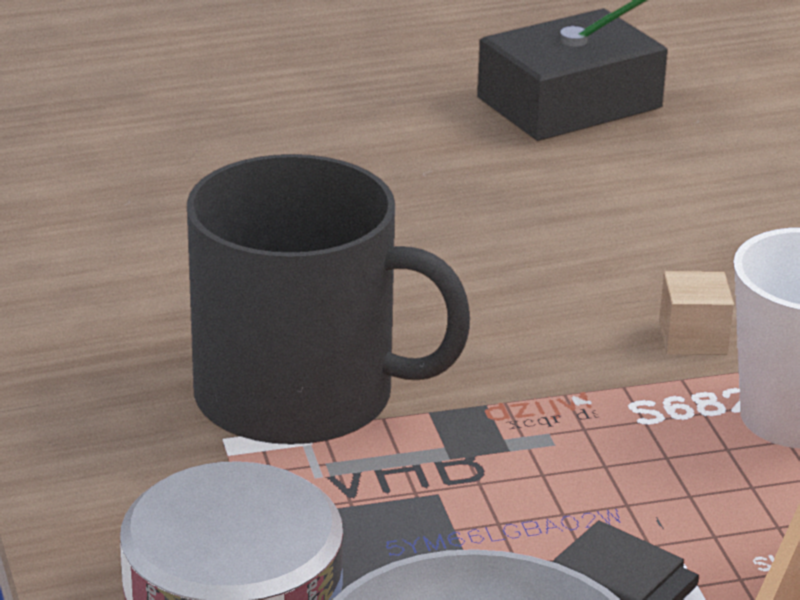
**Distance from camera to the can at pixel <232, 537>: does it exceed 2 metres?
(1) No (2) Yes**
1

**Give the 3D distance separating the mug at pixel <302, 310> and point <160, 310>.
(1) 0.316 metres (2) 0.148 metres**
2

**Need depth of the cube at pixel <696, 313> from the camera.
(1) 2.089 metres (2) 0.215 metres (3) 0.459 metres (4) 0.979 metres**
4

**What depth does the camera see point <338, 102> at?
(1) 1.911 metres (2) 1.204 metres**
2

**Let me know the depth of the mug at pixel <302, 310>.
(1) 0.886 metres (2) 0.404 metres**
1

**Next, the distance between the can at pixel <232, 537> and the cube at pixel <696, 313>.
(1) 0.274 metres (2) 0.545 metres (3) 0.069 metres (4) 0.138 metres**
1

